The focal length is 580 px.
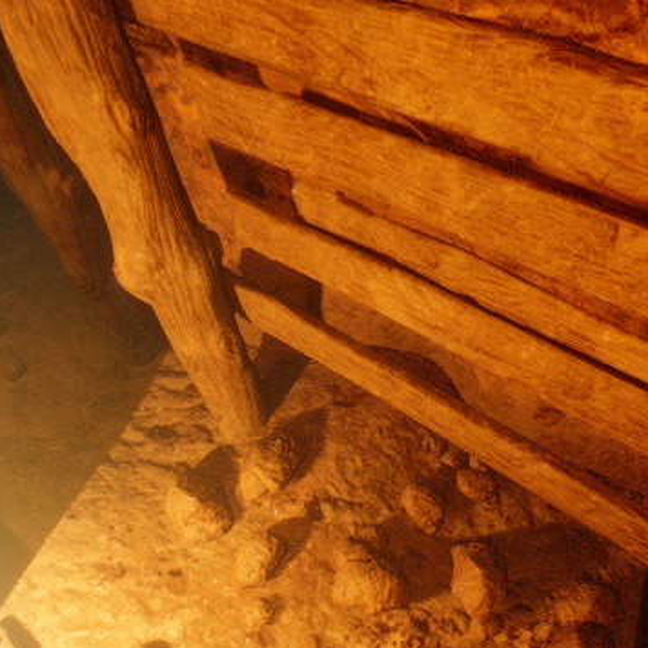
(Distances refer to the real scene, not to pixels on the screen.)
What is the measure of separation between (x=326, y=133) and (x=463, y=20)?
1.96ft

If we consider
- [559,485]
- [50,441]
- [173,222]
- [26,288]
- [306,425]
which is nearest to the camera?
[559,485]

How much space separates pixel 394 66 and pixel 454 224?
0.42 meters

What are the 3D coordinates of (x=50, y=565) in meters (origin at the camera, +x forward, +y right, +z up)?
(3.15, -1.42, -1.29)

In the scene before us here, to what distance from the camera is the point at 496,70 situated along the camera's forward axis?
130cm

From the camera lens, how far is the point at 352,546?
113 inches

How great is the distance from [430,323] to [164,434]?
7.66ft

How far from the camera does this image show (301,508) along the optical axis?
123 inches

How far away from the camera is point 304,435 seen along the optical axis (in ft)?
11.2

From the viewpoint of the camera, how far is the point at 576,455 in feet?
9.56

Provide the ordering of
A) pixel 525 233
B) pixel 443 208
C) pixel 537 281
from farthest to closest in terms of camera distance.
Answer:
1. pixel 537 281
2. pixel 443 208
3. pixel 525 233

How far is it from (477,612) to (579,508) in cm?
90

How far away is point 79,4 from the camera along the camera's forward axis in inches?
82.2

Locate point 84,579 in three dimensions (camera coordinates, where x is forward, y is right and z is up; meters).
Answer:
(3.08, -1.23, -1.35)

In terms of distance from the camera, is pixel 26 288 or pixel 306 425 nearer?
pixel 306 425

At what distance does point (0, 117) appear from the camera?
3162 mm

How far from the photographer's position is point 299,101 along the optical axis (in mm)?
1901

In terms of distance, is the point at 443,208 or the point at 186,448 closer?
the point at 443,208

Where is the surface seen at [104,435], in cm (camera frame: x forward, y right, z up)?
(386, -136, -74)

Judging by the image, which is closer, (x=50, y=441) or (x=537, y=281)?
(x=537, y=281)

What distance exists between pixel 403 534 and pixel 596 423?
162 centimetres

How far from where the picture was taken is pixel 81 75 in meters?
2.19

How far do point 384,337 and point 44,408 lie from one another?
2.33m
